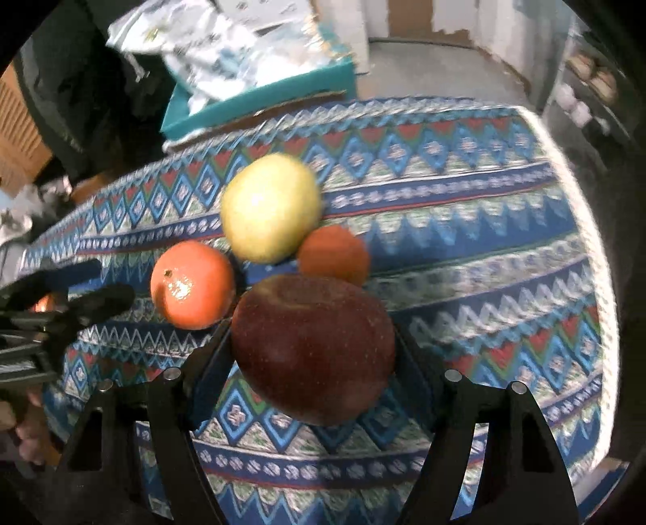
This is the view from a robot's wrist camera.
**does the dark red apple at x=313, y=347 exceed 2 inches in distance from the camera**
yes

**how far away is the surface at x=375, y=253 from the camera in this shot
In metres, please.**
0.183

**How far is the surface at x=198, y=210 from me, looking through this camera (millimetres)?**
225

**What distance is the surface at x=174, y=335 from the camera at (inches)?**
7.5

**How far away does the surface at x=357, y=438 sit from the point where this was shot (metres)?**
0.134

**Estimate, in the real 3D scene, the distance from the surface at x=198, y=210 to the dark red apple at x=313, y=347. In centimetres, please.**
20.0

